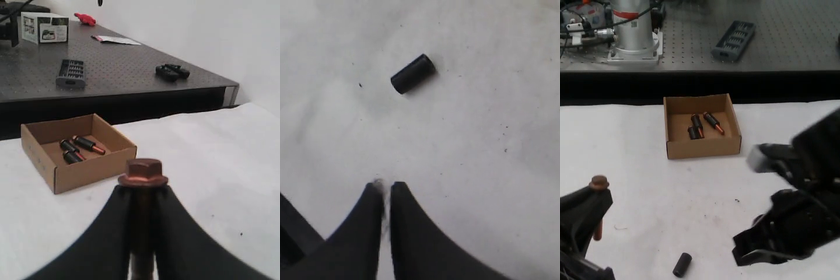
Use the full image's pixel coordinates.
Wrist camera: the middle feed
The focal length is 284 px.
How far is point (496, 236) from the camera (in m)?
0.20
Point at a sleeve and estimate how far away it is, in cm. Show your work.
Position in the image: (413, 73)
Edges: (394, 89), (431, 61)
Size in pixels = √((431 − 394)² + (89 − 61)²) = 46 px
True size ≈ 3.4 cm
Distance = focal length × true size / size in pixels = 284 × 3.4 / 46 = 21.0 cm
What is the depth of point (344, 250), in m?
0.08
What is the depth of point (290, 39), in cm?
29.5
